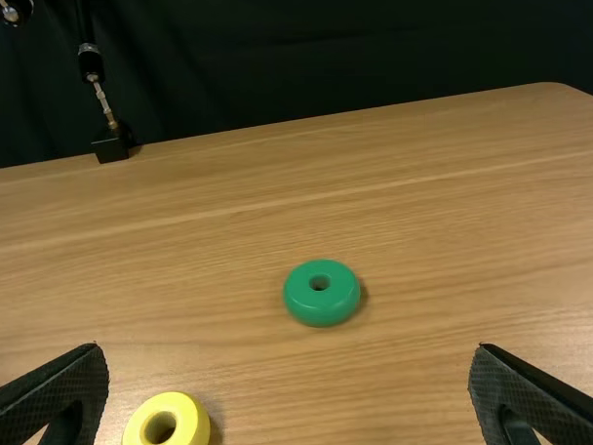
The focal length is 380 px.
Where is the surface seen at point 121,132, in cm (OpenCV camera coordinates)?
(-26.8, -13.8, 57.0)

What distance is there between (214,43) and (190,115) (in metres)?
0.138

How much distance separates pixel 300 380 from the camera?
0.245 m

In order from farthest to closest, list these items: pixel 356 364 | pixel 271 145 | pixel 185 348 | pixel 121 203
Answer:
pixel 271 145 → pixel 121 203 → pixel 185 348 → pixel 356 364

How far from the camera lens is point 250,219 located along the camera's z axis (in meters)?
0.400

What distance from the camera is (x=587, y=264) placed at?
0.295m

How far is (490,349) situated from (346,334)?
0.189 meters

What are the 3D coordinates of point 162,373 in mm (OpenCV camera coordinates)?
(-94, 106, 260)

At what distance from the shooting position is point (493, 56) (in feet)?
2.124

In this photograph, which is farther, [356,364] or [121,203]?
[121,203]

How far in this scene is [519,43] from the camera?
0.636 metres

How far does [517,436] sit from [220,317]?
0.241 m

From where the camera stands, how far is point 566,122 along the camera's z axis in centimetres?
49.1

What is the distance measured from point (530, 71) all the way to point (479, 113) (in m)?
0.215

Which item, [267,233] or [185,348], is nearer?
[185,348]

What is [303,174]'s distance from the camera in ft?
1.518

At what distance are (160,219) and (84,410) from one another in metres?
0.356

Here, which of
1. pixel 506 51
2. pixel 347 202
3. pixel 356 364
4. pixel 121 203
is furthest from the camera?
pixel 506 51

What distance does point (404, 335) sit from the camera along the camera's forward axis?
10.37 inches

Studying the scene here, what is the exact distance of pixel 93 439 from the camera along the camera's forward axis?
88mm

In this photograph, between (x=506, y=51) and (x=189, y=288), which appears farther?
(x=506, y=51)

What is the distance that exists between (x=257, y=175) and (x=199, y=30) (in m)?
0.323

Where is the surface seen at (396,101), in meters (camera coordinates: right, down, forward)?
(0.181, -0.219, 0.692)
